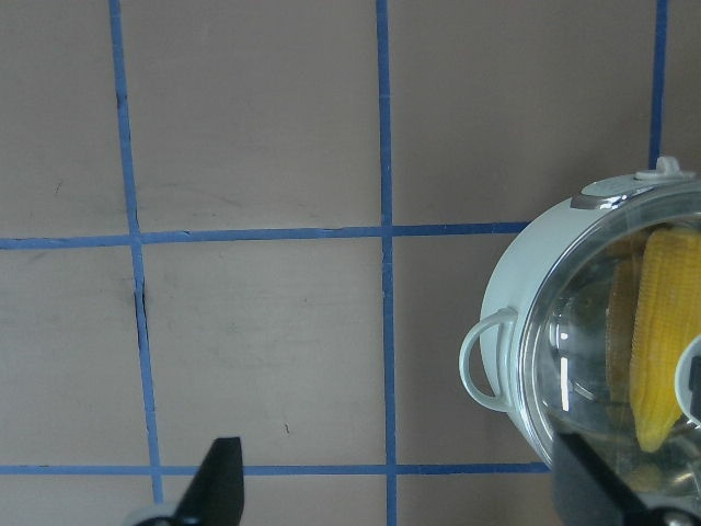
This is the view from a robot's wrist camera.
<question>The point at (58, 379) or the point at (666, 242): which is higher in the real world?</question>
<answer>The point at (666, 242)</answer>
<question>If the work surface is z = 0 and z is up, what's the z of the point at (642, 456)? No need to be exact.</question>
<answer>8 cm</answer>
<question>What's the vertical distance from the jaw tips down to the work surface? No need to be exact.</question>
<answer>32 cm</answer>
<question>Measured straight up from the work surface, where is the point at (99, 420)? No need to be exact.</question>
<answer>0 cm</answer>
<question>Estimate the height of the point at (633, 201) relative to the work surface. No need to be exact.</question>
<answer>12 cm</answer>
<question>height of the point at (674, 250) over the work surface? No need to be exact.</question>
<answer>9 cm</answer>
